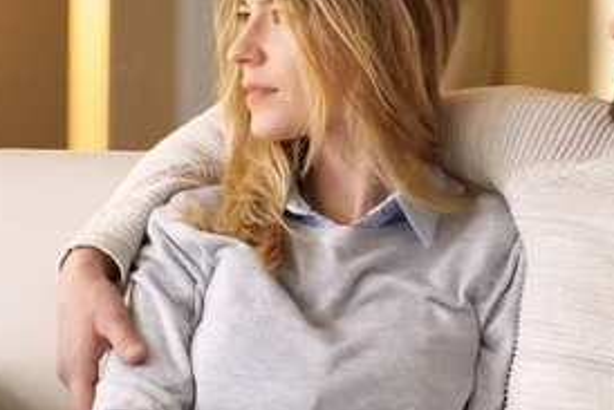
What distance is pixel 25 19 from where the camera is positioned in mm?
3303

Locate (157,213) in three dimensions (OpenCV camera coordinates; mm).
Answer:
(-148, 9, 2041)

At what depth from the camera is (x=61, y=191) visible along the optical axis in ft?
7.43

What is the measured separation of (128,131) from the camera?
3.15 m

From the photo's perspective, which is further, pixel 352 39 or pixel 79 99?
pixel 79 99

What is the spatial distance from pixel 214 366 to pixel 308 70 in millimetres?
307

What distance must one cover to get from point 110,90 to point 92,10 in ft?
0.46

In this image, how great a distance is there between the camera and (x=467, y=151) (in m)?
2.09

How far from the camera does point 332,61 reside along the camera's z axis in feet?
6.62

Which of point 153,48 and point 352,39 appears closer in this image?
point 352,39

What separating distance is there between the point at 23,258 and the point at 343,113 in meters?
0.42

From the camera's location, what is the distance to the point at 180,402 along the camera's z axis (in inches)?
75.6

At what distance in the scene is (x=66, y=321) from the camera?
1.99 meters

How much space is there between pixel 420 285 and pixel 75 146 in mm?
1306

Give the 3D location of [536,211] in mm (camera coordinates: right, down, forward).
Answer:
(227, 7, 2015)

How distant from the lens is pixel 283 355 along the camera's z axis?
6.30ft

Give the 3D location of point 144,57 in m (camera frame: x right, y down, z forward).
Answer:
(-0.25, -0.23, 3.15)

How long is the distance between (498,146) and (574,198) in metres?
0.12

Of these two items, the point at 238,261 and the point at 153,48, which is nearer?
the point at 238,261

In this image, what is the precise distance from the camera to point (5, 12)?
131 inches

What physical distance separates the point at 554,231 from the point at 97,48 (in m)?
1.37
